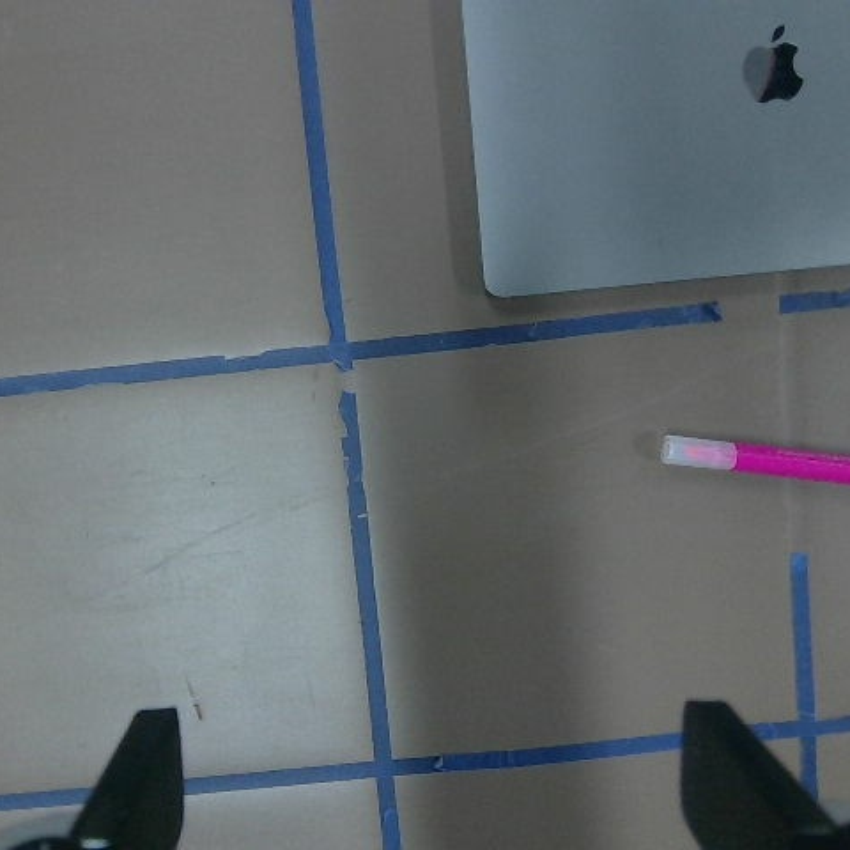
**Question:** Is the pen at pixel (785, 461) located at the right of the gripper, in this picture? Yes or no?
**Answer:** yes

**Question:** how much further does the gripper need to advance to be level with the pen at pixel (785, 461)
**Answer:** 28.2 centimeters

